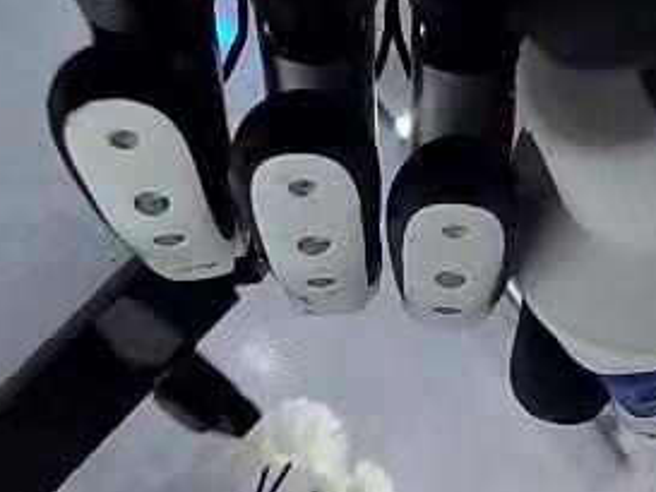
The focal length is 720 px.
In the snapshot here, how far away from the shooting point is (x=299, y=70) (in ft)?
0.366

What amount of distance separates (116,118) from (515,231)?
51 millimetres

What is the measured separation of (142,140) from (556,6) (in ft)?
0.170

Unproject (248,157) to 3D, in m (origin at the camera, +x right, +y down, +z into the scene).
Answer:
(-0.009, -0.011, 0.096)

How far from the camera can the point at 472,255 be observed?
10.0 cm

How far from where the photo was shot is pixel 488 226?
0.095m

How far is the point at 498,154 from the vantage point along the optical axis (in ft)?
0.324

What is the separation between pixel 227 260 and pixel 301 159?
2.9 cm

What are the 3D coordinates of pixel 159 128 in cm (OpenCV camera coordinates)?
(-1.9, -1.3, 9.2)

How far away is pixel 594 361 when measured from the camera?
10.4cm

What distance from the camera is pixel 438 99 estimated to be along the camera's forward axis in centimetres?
11.4

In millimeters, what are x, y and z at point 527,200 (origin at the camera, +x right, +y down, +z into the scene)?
(28, -7, 100)

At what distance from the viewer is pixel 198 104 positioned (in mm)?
95

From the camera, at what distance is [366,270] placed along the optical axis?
0.114 meters

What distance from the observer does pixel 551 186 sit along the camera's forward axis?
0.095 m
